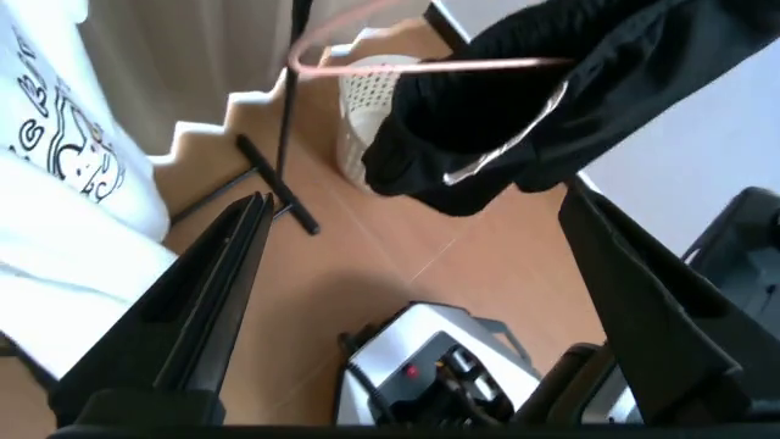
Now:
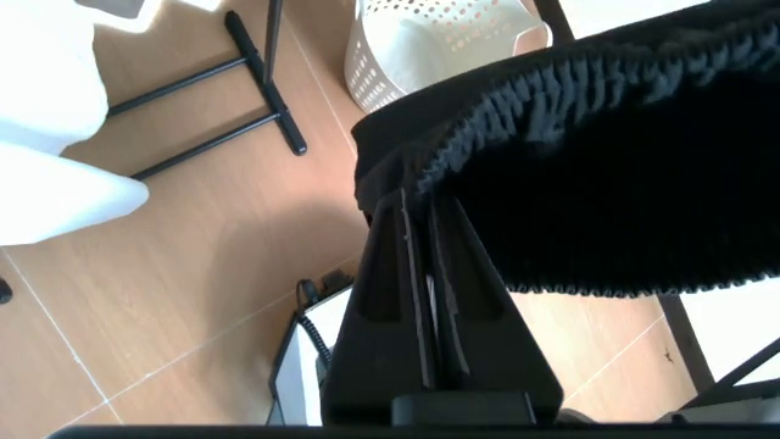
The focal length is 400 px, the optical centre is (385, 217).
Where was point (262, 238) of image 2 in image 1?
[297, 311]
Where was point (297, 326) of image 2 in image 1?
[346, 372]
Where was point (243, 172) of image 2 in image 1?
[270, 258]
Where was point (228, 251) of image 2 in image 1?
[270, 329]
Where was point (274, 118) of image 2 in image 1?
[288, 209]
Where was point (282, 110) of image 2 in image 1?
[293, 201]
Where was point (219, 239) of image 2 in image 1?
[261, 320]
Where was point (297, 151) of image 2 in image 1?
[312, 232]
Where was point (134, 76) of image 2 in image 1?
[172, 199]
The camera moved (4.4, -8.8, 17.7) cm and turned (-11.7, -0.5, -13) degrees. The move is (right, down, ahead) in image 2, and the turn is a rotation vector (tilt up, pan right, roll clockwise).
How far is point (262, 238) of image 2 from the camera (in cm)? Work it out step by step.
Match in image 1: (297, 311)
Lens distortion: small
Without the rotation = (297, 311) rotated by (11.7, 0.5, 13) degrees = (293, 207)
Shift in x = 293 − 262 = 31 px
Pixels from centre = 293 − 385 = -92 px
Depth = (focal length × move right − pixels from centre × move ahead) / shift = (400 × 4.4 − (-92) × 17.7) / 31 = (1760 − (-1628.4)) / 31 = 3388.4 / 31 = 109.3 cm
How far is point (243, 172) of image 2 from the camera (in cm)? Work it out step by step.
Match in image 1: (270, 258)
Lens distortion: small
Without the rotation = (270, 258) rotated by (11.7, 0.5, 13) degrees = (276, 150)
Shift in x = 276 − 243 = 33 px
Pixels from centre = 276 − 385 = -109 px
Depth = (focal length × move right − pixels from centre × move ahead) / shift = (400 × 4.4 − (-109) × 17.7) / 33 = (1760 − (-1929.3)) / 33 = 3689.3 / 33 = 111.8 cm
